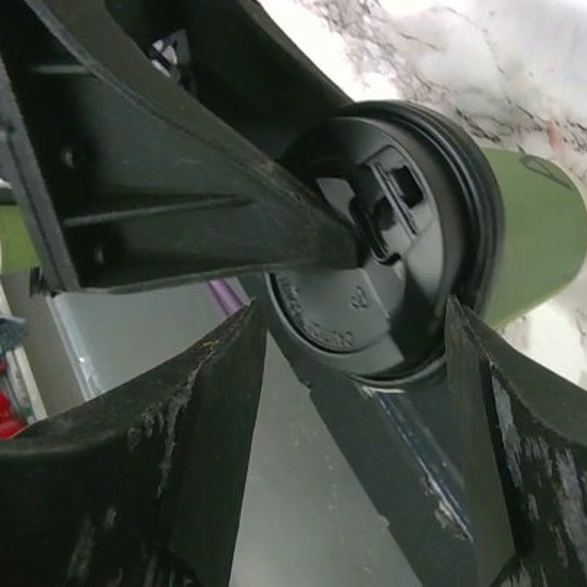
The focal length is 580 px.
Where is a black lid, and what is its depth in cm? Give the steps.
Position in the image: (394, 177)
Endpoints: (366, 381), (404, 106)
Apparent span = sqrt((404 - 366)^2 + (381 - 106)^2) = 278 px
Physical span ≈ 8.3 cm
Depth = focal length * physical span / apparent span = 580 * 8.3 / 278 = 17.3 cm
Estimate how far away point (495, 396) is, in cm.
8.9
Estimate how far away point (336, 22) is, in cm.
34.4
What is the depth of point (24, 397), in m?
1.90
